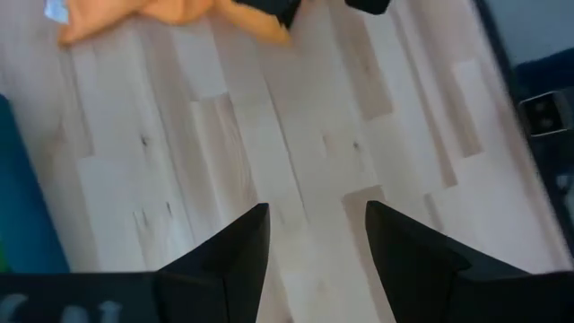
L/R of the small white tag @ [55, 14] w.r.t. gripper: Left
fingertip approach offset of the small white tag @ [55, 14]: 24.3cm
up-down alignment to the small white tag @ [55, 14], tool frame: Up: 10.0cm
